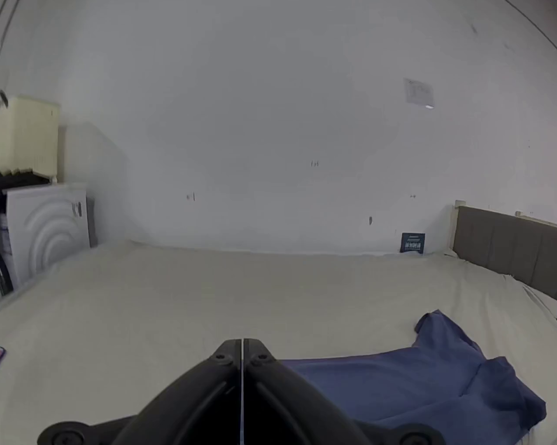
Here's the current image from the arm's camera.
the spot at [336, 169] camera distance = 128.7 cm
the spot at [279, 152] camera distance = 125.1 cm
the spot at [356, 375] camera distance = 39.7 cm
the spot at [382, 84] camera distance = 123.2 cm
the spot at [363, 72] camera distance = 121.4 cm
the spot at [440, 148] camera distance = 131.3 cm
